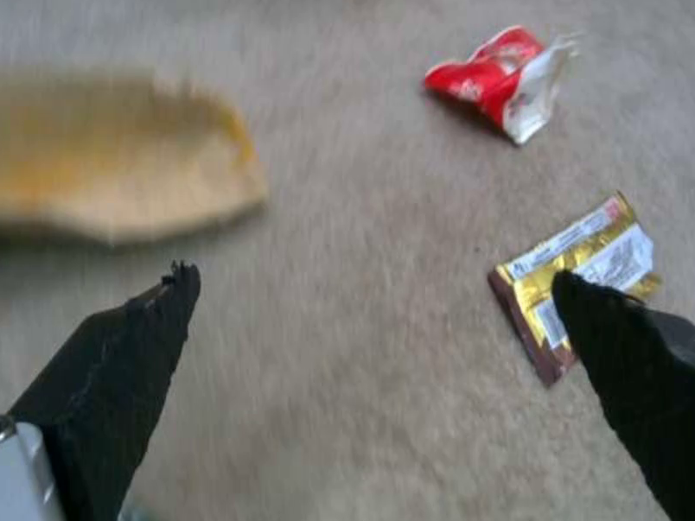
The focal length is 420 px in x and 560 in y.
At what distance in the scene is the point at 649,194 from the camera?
450 mm

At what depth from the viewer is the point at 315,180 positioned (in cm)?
31.4

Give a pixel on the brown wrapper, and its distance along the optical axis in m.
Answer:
(92, 167), 0.225 m

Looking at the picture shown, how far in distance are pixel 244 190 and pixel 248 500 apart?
13.5 cm

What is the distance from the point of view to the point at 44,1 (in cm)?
31.0

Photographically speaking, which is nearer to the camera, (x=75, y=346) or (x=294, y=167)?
(x=75, y=346)

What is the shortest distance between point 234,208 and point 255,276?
0.034 meters

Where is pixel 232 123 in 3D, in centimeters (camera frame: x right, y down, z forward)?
(-6.9, -6.2, 25.4)

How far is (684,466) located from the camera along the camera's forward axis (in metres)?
0.080

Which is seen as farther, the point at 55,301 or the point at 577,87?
the point at 577,87

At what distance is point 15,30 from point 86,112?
0.135 meters

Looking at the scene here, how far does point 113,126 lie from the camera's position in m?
0.227

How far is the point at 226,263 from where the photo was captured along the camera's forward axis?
0.861ft

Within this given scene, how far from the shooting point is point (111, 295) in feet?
0.760

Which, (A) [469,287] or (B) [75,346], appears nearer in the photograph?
(B) [75,346]

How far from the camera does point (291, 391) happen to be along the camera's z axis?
23.9 centimetres

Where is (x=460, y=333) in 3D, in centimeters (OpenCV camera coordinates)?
(7.9, 3.9, 29.4)

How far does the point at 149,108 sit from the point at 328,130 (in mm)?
145
